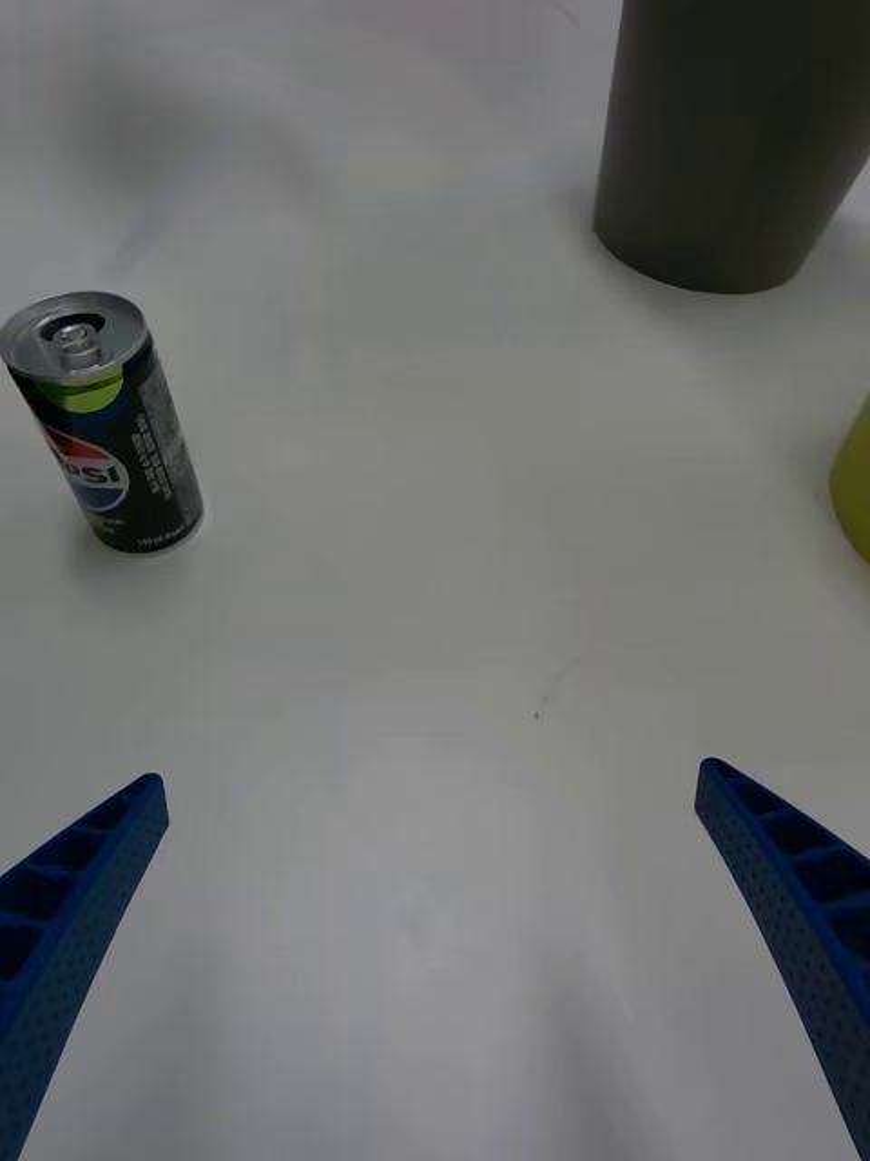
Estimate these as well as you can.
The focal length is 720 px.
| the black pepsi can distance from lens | 25 cm |
